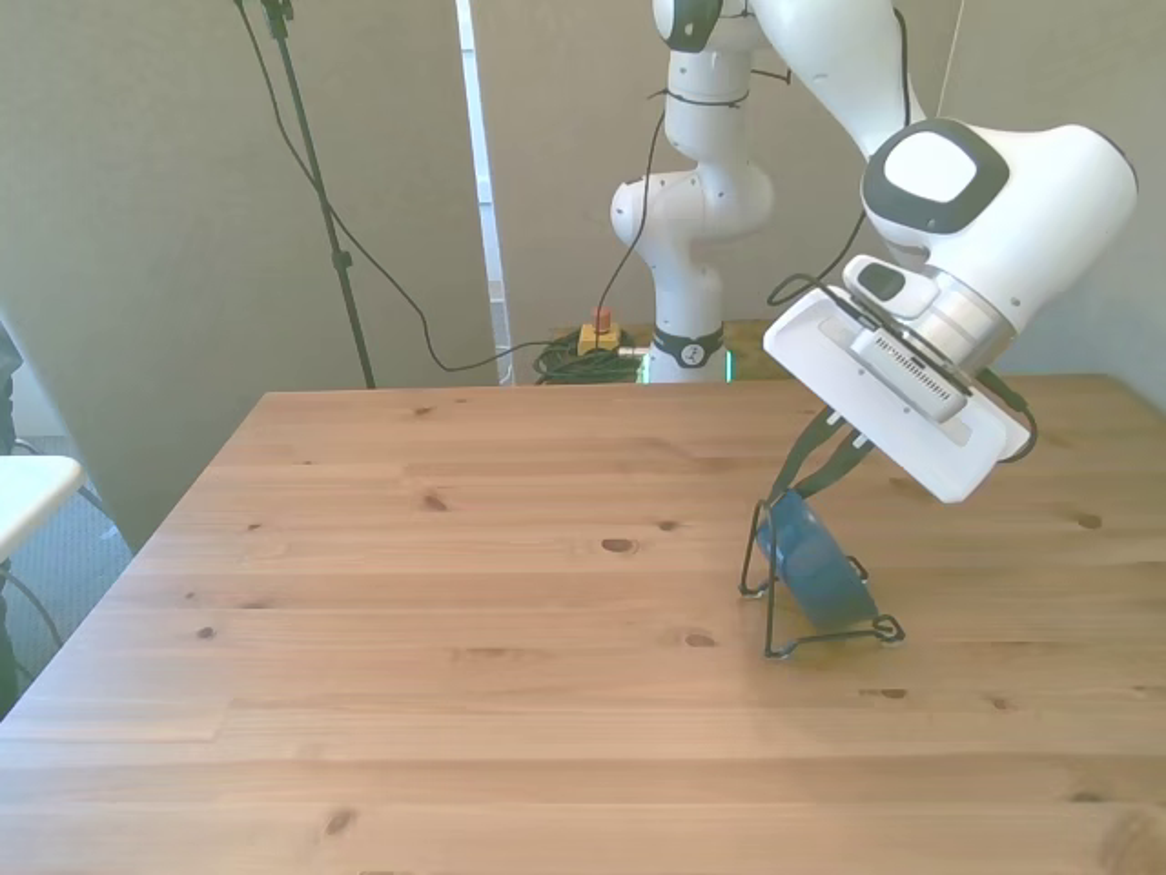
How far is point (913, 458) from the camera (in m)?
0.544
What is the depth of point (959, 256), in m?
0.513
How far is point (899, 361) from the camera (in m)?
0.542
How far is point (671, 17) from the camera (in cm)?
77.5
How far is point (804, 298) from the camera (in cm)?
55.7
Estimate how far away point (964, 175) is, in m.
0.506
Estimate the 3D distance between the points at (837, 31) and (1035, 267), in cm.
29.3
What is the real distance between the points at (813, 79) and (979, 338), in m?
0.320
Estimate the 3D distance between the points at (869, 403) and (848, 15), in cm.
35.0
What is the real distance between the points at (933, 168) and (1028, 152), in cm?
6.1
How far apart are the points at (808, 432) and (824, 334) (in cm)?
7.9
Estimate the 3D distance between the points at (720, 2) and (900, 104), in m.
0.220
